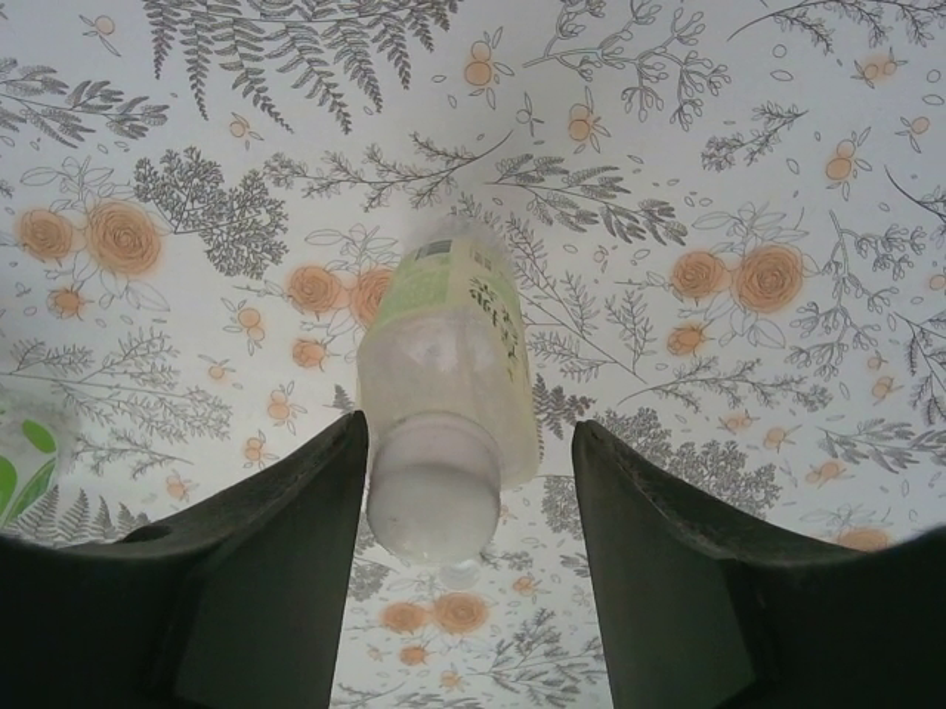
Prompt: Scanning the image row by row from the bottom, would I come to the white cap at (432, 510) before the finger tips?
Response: yes

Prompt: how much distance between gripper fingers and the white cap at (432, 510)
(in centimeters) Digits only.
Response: 2.6

